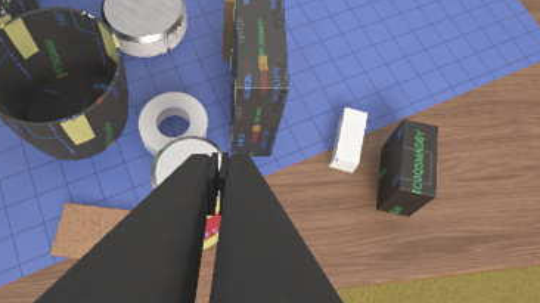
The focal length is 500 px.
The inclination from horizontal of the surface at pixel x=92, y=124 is 87 deg.
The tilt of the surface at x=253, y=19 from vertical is 90 deg.
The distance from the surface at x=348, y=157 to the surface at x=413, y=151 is 6 centimetres.
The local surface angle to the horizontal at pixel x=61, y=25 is 88 deg.
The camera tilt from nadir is 23 deg.
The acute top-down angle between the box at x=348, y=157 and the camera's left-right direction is 76 deg.
